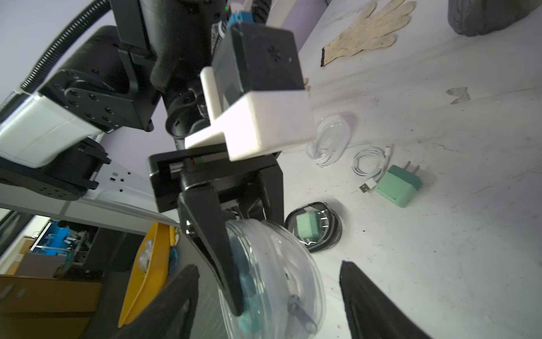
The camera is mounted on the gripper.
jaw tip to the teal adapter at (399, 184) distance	10.4 in
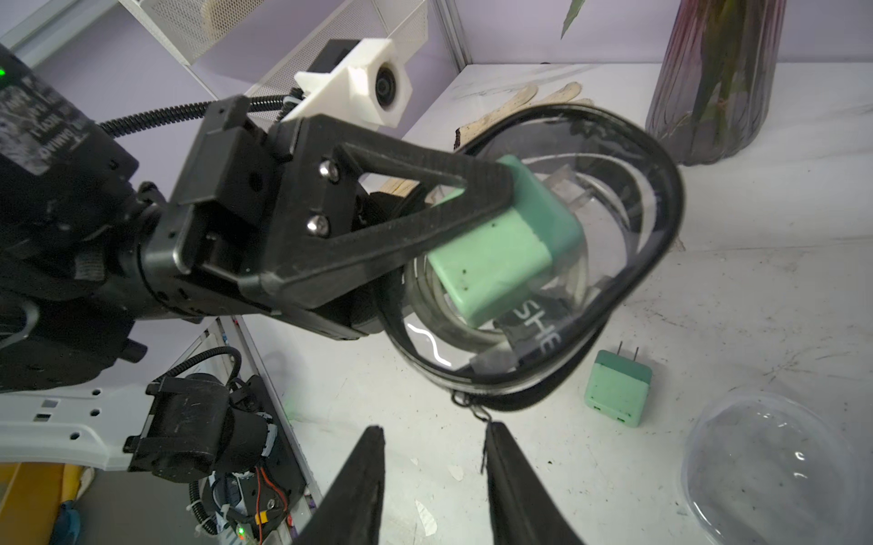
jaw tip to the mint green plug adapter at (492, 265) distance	2.1 in
